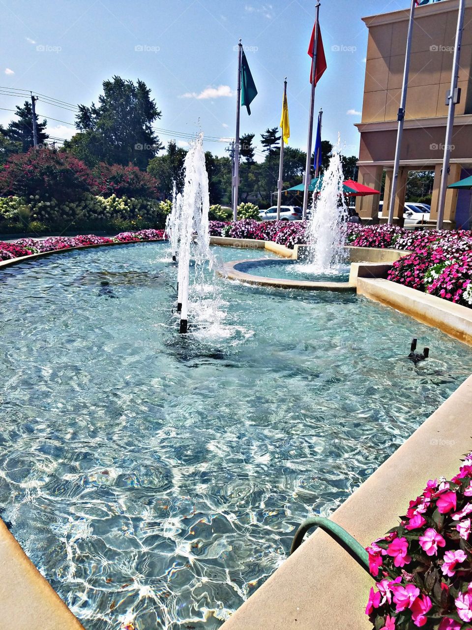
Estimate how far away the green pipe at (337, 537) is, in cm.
206.2
